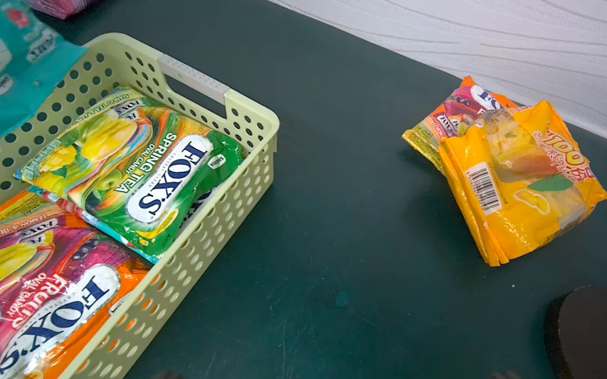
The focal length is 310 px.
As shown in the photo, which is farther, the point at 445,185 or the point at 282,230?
the point at 445,185

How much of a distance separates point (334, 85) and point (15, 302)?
41.1 cm

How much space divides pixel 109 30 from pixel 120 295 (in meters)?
0.402

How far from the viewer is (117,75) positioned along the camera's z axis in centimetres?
37.1

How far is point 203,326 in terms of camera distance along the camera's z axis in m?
0.278

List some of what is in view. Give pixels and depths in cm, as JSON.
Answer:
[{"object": "orange bag", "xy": [459, 107], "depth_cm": 41.0}, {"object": "yellow bag", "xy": [521, 182], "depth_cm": 31.2}, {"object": "mat", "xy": [332, 278], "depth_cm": 30.9}, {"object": "green bag", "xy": [145, 167], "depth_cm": 31.3}, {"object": "pink-and-orange bag", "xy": [18, 309], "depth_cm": 25.1}]

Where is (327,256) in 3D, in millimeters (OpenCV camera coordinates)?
(27, 66, 322)

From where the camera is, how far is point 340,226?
1.125 ft

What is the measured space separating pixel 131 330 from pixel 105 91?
0.823 ft

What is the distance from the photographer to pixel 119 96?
0.355m

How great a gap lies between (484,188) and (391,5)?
32.1 cm

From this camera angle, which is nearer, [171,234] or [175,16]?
[171,234]

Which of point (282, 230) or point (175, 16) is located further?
point (175, 16)

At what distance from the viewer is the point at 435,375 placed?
26.4cm

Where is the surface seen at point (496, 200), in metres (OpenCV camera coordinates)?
(0.193, 0.010, 0.296)

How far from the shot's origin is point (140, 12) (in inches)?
20.99

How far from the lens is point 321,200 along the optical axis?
1.181 feet

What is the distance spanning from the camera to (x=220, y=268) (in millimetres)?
310
